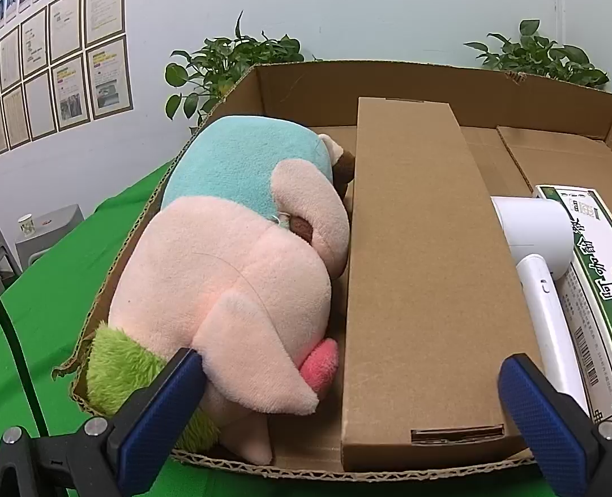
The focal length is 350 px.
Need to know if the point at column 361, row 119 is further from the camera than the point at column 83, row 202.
No
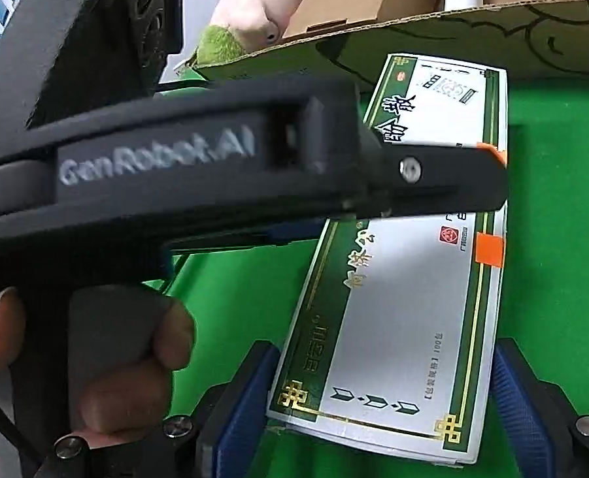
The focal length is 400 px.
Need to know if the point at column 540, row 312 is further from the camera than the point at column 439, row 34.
No
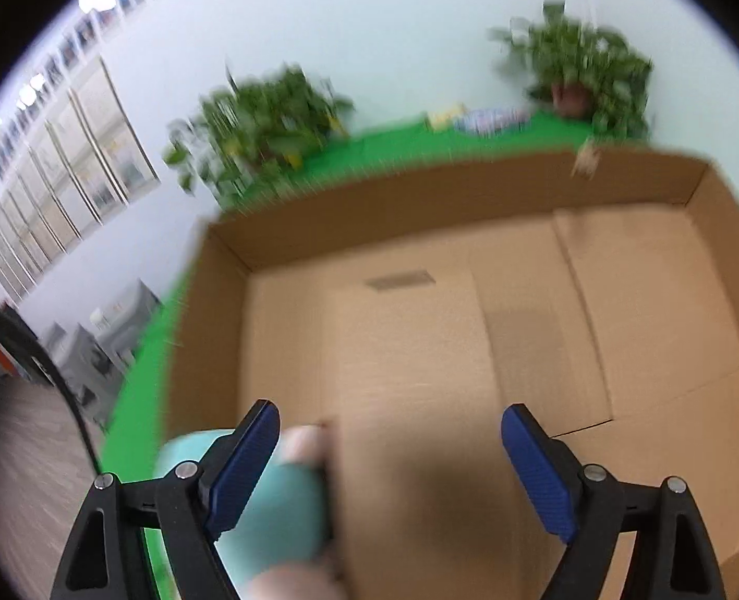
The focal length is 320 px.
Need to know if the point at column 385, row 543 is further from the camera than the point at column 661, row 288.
No
